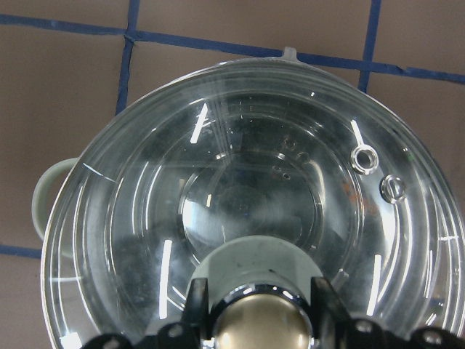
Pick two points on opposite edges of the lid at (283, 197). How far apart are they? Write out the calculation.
Real size ~ 22.0 cm
Endpoints: (53, 206), (450, 192)
Apparent size = sqrt((450 - 53)**2 + (206 - 192)**2) = 397 px
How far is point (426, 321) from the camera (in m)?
0.202
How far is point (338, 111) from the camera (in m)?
0.198
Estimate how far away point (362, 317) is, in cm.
11.6
